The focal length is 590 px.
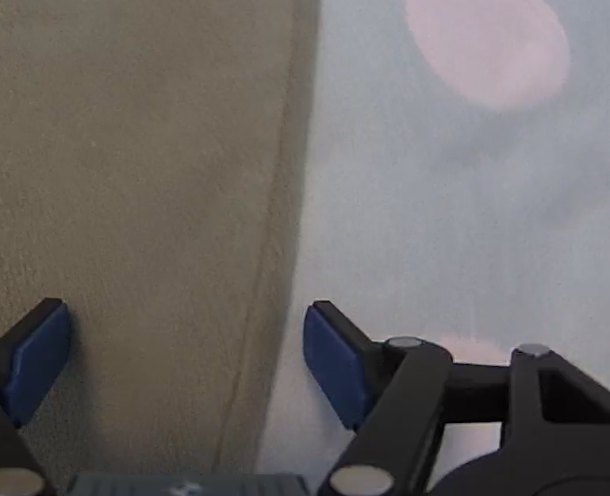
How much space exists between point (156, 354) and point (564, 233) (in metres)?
0.148

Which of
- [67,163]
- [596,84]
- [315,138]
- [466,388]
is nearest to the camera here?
[466,388]

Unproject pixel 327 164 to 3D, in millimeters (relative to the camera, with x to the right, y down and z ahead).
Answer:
(7, -26, 189)

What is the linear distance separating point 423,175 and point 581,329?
8.4 cm

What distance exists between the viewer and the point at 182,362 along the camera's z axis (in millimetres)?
163

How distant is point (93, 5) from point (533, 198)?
0.543 ft

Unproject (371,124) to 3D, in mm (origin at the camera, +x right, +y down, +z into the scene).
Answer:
(23, -41, 196)

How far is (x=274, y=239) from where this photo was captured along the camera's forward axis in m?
0.174

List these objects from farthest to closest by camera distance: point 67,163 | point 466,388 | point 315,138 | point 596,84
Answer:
point 596,84 > point 315,138 > point 67,163 > point 466,388

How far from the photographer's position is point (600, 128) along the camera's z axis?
219 mm

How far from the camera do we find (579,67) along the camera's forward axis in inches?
8.78

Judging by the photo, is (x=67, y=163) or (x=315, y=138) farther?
(x=315, y=138)

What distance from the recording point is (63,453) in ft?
0.502

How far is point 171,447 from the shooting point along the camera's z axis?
6.31 inches

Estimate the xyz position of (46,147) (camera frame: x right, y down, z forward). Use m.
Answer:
(-0.075, -0.029, 0.159)

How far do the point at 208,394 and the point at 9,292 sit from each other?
6.3 centimetres

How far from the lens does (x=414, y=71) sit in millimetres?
203

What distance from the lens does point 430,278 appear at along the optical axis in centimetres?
19.1

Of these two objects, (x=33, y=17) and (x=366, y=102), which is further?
(x=366, y=102)

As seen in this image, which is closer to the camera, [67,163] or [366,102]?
[67,163]

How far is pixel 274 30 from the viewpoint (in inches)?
6.98

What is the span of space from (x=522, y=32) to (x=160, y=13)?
14.4 centimetres

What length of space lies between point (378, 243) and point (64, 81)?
11.0cm
